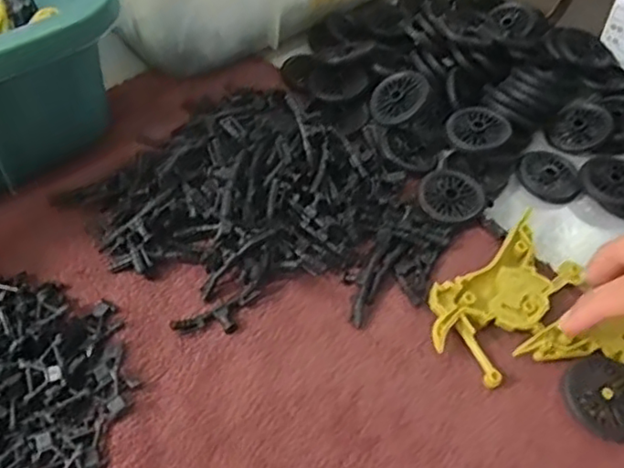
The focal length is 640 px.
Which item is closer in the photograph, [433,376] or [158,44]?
[433,376]

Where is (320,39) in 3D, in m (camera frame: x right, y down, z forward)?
(0.006, -0.137, 0.452)

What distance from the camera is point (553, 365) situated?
1.026 feet

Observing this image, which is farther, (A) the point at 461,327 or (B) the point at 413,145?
(B) the point at 413,145

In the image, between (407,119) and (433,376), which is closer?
(433,376)

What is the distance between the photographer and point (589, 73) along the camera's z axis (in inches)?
17.17

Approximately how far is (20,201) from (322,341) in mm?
177

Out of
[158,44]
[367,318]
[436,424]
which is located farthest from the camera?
[158,44]

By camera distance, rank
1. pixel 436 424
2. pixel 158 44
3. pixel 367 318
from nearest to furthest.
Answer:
pixel 436 424 → pixel 367 318 → pixel 158 44

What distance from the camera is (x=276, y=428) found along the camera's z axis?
283 millimetres

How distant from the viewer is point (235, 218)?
32.5 cm

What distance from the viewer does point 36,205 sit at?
334mm

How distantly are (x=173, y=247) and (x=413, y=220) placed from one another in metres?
0.131

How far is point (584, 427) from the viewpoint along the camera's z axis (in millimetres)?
294

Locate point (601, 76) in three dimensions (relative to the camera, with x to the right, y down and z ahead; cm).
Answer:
(19.5, -10.6, 44.1)

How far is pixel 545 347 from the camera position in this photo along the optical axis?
31.3 centimetres

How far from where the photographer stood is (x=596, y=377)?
301 millimetres

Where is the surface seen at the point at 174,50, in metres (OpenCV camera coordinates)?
(-0.086, -0.115, 0.395)

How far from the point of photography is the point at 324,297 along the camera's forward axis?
32.8cm

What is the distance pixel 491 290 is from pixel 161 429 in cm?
17.6

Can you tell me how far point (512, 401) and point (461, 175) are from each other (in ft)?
0.435

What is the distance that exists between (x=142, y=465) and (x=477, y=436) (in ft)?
0.483

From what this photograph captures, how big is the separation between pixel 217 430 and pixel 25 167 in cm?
17.6
